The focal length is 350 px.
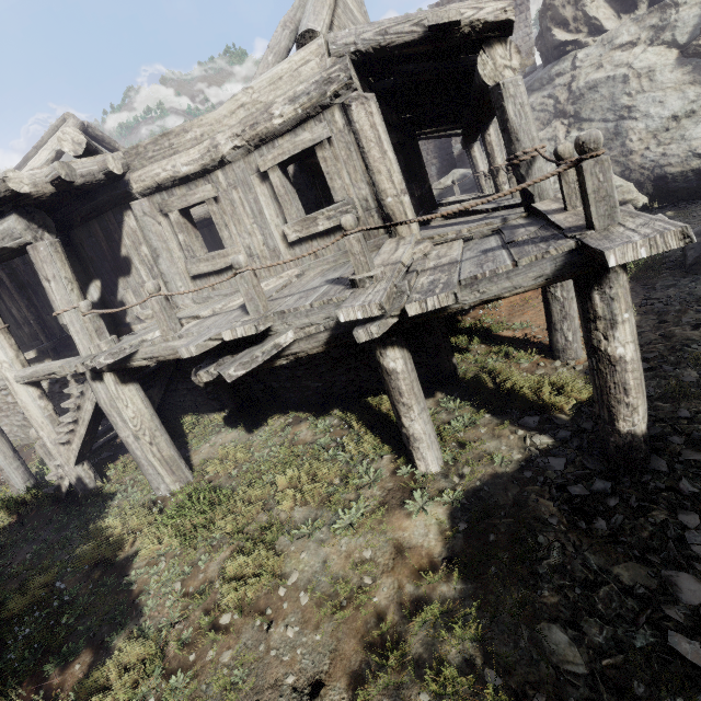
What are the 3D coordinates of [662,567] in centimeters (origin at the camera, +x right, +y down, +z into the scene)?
(258, 180, 290)

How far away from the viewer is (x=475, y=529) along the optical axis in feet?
12.1

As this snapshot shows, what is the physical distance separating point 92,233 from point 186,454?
5.13 metres

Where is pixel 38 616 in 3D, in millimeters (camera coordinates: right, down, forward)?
(-4220, 3597, 4746)

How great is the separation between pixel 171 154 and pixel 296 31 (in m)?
4.51

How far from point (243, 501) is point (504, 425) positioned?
13.4ft

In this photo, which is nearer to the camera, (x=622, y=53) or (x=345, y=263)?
(x=345, y=263)

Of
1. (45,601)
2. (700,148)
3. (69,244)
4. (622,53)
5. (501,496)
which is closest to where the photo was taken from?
(501,496)

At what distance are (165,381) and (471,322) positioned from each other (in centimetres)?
729

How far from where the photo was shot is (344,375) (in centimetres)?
710

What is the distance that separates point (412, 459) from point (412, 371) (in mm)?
1292

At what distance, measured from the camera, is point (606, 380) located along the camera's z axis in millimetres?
3467

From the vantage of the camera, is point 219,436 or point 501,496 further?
point 219,436

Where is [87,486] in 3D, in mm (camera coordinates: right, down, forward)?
(-5478, 2836, 7289)

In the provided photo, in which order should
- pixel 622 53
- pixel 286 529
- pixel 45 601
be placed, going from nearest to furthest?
pixel 286 529 → pixel 45 601 → pixel 622 53

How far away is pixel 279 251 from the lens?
21.2 feet

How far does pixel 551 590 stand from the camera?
3.03 meters

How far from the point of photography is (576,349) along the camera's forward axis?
5.65 m

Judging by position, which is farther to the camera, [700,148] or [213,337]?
[700,148]

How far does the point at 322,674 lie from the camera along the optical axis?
3084mm

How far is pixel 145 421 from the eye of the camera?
5965 mm

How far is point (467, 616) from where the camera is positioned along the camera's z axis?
309 cm

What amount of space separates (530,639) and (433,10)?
7.02 meters
